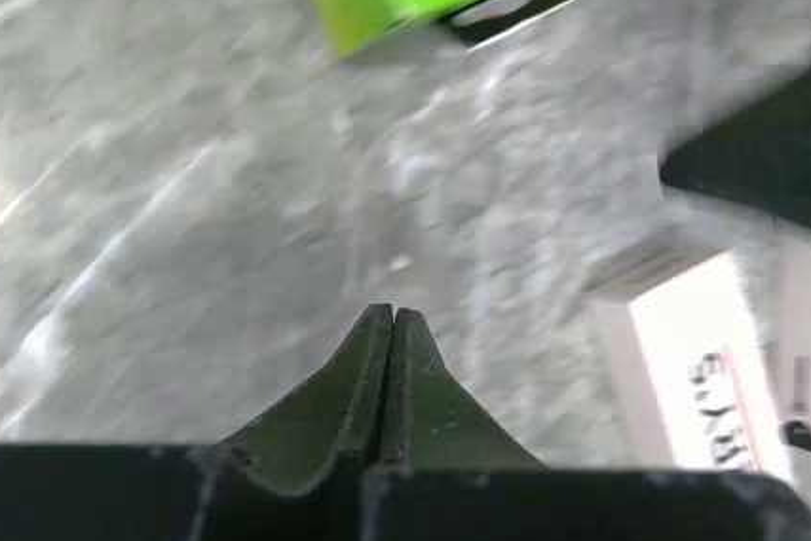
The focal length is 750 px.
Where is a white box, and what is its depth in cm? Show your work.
Location: (677, 321)
Opposite edges: (618, 395), (760, 352)
Size in pixels = sqrt((760 - 618)^2 + (395 - 352)^2) = 148 px
Physical size ≈ 6.2 cm
Distance = focal length * physical size / size in pixels = 750 * 6.2 / 148 = 31.4 cm
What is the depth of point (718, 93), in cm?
35.2
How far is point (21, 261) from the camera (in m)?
0.223
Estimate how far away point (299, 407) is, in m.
0.093
